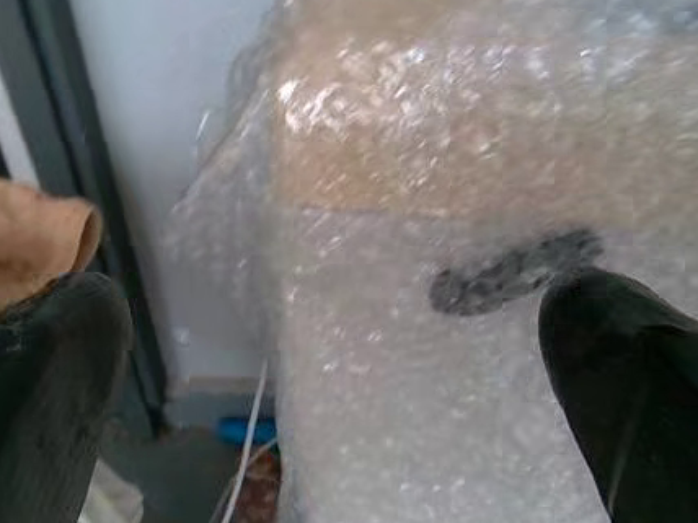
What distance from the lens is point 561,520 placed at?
0.859 ft

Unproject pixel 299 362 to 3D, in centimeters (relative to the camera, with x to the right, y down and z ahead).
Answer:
(-2.0, 4.0, 25.7)

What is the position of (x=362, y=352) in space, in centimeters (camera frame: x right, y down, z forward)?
(0.5, 3.4, 24.5)

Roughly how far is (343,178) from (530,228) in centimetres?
6.0

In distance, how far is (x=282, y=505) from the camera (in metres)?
0.332

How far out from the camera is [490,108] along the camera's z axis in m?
0.194

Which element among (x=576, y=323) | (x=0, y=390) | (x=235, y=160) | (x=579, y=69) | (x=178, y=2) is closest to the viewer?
(x=0, y=390)

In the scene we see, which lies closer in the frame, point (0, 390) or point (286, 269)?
point (0, 390)

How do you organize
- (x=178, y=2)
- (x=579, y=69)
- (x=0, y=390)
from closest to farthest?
(x=0, y=390) → (x=579, y=69) → (x=178, y=2)

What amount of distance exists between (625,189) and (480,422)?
99 millimetres

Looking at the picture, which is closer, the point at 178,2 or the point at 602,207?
the point at 602,207

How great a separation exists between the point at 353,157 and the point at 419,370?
0.084 metres

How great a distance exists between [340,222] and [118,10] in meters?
0.550

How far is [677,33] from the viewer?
0.183 m

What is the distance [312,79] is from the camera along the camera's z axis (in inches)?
7.88

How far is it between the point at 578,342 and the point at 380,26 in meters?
0.134

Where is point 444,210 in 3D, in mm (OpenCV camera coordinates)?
(29, -16, 209)

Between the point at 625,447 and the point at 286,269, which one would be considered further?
the point at 286,269

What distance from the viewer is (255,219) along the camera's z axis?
23.0 centimetres

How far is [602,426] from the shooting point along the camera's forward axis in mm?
86

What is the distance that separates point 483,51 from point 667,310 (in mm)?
124

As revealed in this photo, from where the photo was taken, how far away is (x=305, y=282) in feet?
0.773

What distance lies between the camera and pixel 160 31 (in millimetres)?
669
